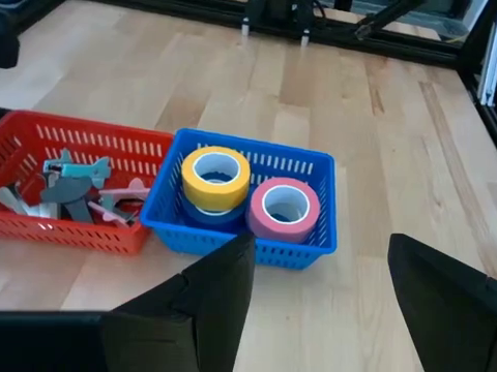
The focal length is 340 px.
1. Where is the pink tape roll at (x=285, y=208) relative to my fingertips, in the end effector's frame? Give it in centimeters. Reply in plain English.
In the tool frame, the offset from the fingertips to the pink tape roll at (x=285, y=208) is 2cm left, 7cm down and 19cm forward.
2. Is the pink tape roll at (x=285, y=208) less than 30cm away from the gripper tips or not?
yes
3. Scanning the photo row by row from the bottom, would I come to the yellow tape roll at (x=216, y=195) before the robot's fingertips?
No.
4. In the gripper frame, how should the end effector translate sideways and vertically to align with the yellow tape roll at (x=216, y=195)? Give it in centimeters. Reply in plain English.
To center the yellow tape roll at (x=216, y=195) on the tool axis, the gripper moves 7cm left and 5cm down.
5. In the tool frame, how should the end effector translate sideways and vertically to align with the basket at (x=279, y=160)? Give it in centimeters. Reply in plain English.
To line the gripper up with the basket at (x=279, y=160) in its own frame, it should move 2cm left and 3cm down.
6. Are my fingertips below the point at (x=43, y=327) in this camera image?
No.
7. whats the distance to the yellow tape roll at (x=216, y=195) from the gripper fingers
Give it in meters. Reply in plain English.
The separation between the fingertips and the yellow tape roll at (x=216, y=195) measures 0.19m.
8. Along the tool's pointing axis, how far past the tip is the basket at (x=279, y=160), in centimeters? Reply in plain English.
Only counting the approach direction, the basket at (x=279, y=160) is forward of the fingertip plane by 23cm.
